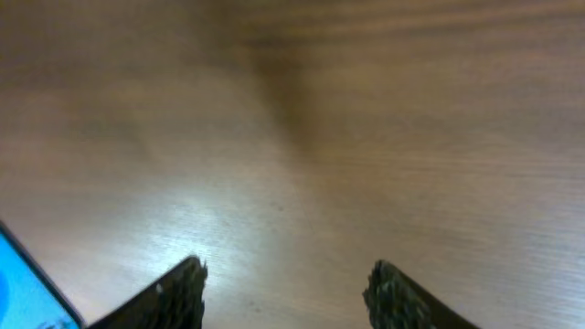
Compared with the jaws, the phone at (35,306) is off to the left.
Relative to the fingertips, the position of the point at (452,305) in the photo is lower.
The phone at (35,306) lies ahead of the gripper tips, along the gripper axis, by 3cm.
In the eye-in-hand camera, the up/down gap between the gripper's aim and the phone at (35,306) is 5cm down.
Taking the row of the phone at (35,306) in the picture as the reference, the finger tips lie above it.
